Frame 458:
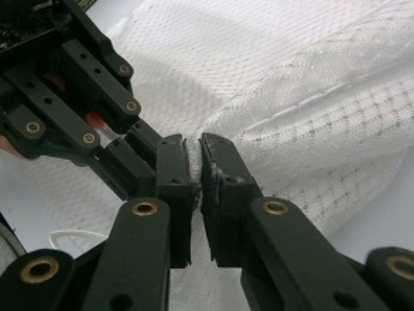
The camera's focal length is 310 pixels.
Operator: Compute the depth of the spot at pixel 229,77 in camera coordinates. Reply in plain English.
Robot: The z-distance from the camera to the spot at pixel 229,77 is 9.7 inches.
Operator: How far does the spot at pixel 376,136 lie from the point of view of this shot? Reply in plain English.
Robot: The spot at pixel 376,136 has a depth from the camera of 5.3 inches.
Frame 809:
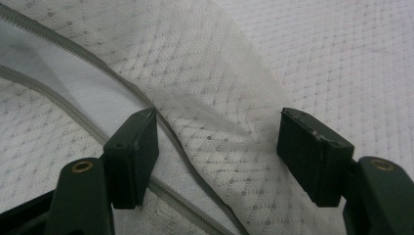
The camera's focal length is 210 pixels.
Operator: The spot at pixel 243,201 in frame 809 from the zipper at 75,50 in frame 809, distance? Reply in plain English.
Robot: From the spot at pixel 243,201 in frame 809 to the zipper at 75,50 in frame 809 it is 4.0 inches.
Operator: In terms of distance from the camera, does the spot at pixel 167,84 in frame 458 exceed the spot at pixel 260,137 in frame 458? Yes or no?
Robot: Yes.
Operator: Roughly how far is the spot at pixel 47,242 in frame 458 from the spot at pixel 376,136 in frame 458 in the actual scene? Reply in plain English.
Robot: A string stretched from the spot at pixel 47,242 in frame 458 to the spot at pixel 376,136 in frame 458 would measure 8.7 inches.
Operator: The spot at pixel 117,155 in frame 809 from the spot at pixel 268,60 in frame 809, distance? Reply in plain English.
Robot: The spot at pixel 268,60 in frame 809 lies at a distance from the spot at pixel 117,155 in frame 809 of about 4.0 inches.
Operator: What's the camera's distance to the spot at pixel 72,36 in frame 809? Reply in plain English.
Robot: The distance from the camera to the spot at pixel 72,36 in frame 809 is 3.6 inches.
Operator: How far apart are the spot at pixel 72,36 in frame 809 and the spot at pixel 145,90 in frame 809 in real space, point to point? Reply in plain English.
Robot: The real-world distance between the spot at pixel 72,36 in frame 809 and the spot at pixel 145,90 in frame 809 is approximately 1.5 inches.
